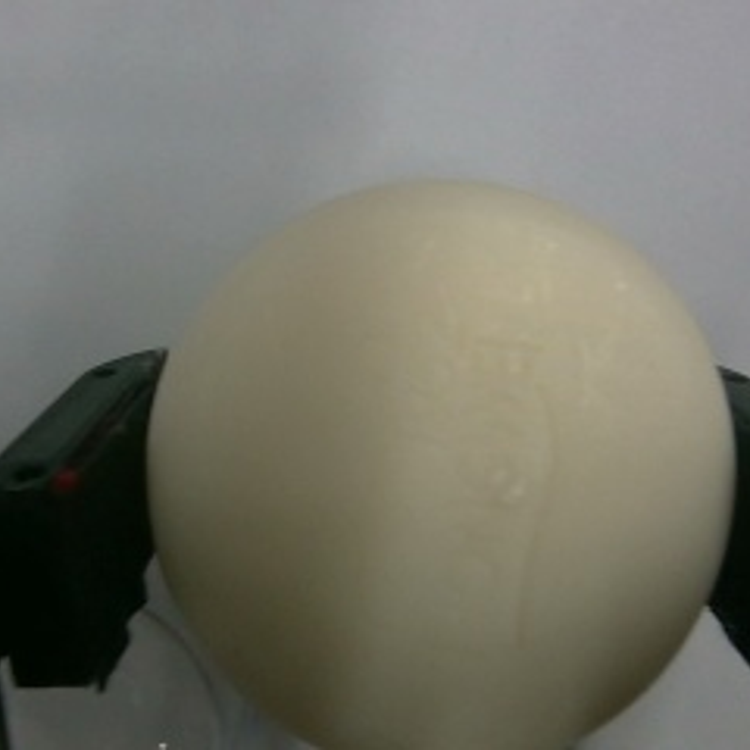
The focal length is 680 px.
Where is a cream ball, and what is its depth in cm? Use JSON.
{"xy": [442, 435], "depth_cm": 6.6}
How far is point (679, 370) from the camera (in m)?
0.07
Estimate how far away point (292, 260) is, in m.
0.07
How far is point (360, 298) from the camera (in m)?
0.07
